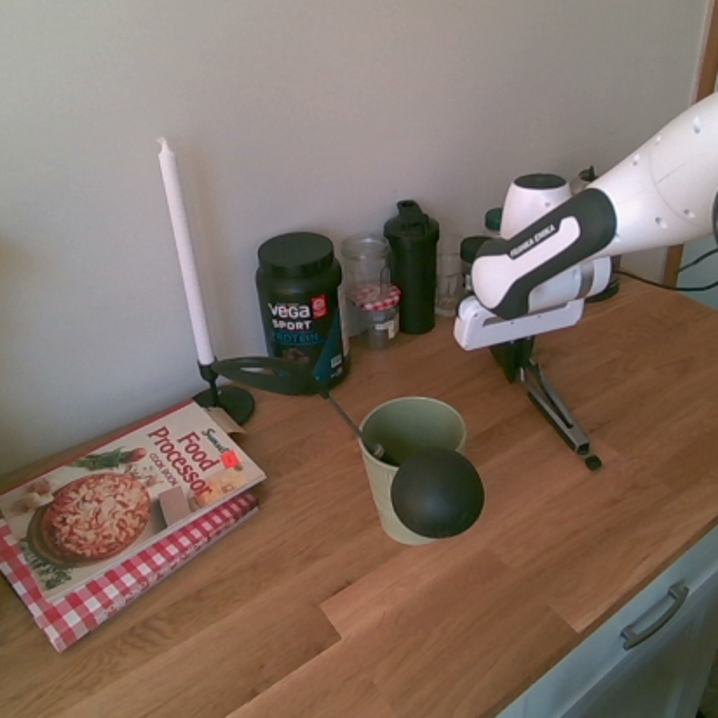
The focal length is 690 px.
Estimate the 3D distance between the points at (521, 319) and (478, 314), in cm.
7.7
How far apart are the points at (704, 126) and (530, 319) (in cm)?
48.6
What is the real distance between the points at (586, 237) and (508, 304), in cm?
15.8
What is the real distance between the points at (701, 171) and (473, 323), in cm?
45.4
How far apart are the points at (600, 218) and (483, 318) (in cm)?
34.3
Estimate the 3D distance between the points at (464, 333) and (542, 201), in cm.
22.6
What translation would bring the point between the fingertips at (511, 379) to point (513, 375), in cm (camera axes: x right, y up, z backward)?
0.0, 0.8, 2.0
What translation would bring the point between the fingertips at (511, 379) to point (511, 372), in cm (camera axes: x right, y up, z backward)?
-0.3, 1.4, 2.6
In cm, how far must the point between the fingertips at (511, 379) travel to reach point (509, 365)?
4.5
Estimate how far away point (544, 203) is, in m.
0.86
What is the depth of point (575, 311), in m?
1.03
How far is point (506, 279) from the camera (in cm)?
78.8
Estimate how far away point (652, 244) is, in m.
0.66
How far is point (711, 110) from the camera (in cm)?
55.5
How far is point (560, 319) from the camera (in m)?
1.03
